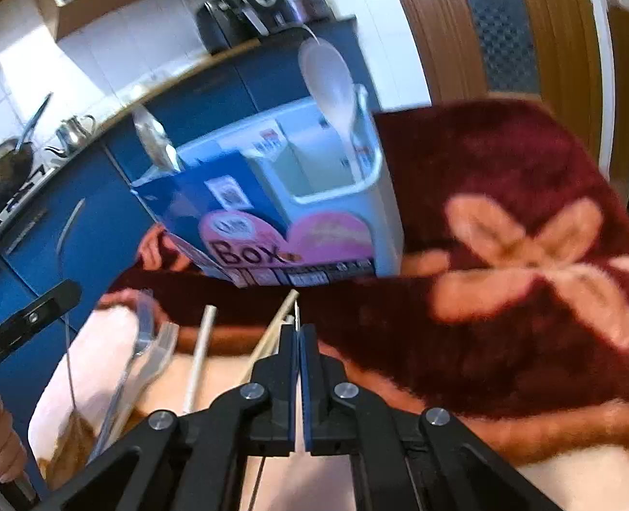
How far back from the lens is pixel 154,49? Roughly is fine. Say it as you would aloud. ninety-three centimetres
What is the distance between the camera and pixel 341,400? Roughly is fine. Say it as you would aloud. seven centimetres
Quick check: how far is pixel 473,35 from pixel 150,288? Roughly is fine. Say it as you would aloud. one hundred thirty-nine centimetres
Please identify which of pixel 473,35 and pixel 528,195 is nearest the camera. pixel 528,195
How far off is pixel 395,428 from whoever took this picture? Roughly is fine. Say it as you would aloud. six centimetres
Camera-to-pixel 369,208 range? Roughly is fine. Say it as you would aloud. sixteen centimetres
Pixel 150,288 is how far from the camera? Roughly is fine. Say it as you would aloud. twenty-nine centimetres
